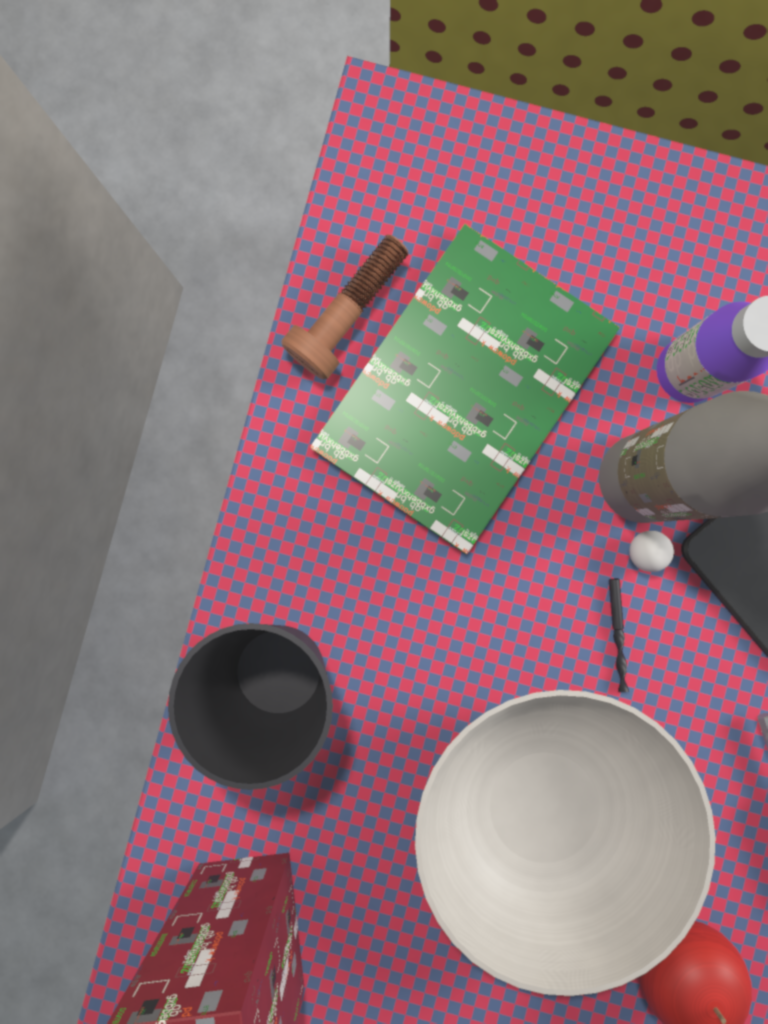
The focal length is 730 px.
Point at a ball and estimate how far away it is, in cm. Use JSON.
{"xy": [651, 551], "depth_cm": 46.2}
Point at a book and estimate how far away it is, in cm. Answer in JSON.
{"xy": [465, 388], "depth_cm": 48.1}
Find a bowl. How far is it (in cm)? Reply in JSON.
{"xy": [565, 842], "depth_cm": 47.6}
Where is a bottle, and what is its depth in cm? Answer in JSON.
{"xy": [717, 352], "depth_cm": 41.4}
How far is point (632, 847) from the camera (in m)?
0.466
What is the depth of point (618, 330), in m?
0.494
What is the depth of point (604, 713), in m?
0.449
